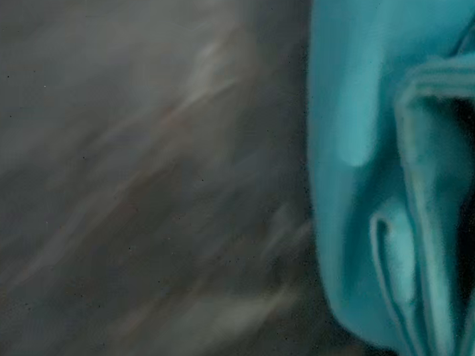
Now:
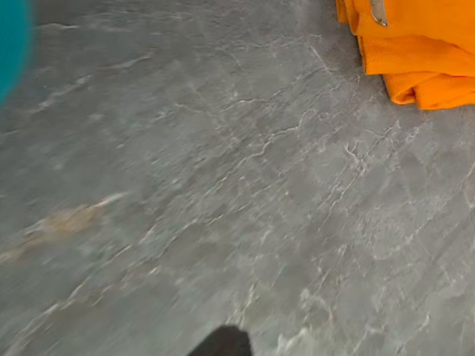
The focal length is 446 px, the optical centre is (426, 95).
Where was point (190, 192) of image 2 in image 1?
out of view
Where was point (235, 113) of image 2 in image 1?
out of view
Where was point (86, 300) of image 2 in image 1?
out of view
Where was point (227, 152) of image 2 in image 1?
out of view
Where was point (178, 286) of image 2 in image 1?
out of view
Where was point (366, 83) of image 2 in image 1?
out of view
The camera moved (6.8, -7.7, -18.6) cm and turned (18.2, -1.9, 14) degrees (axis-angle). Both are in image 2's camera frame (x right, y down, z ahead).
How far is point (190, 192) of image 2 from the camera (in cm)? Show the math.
Match in image 1: out of view, so can't triangulate
Depth by eye ≈ 23.9 cm
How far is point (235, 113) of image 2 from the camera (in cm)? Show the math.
Match in image 1: out of view, so can't triangulate
Depth by eye ≈ 26.3 cm
